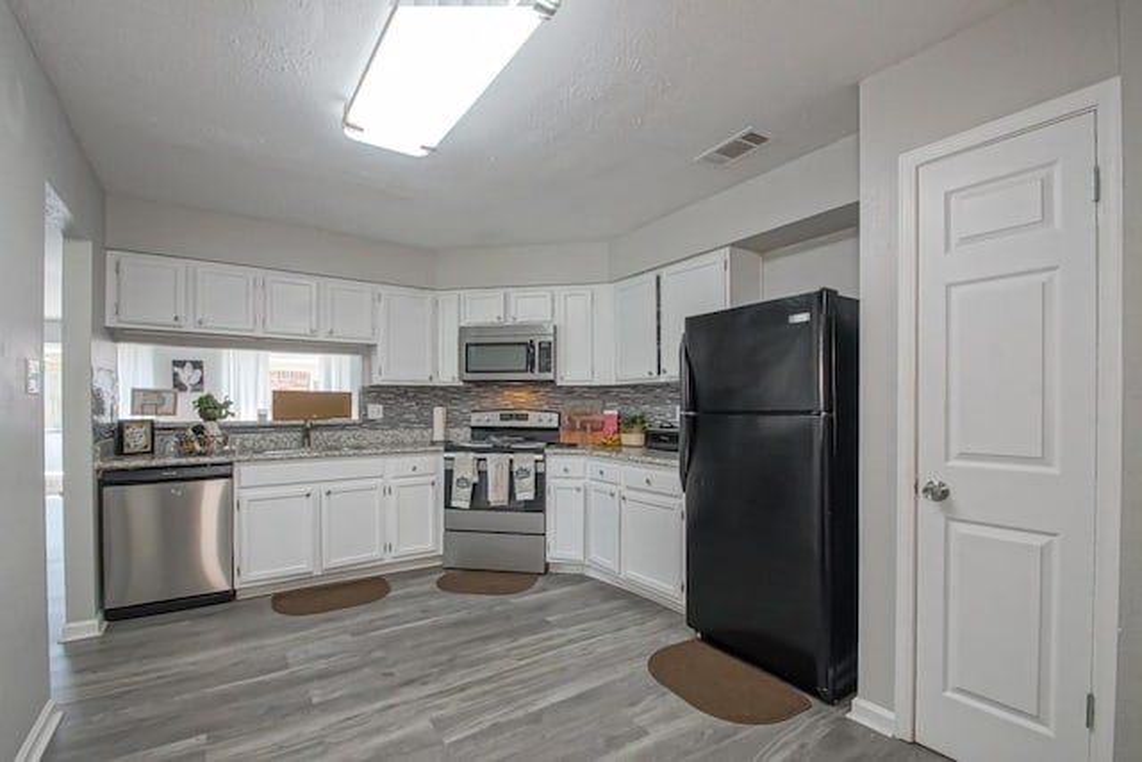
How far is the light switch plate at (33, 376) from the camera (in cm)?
191.4
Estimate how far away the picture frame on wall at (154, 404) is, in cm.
368.8
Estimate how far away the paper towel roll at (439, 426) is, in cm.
448.8
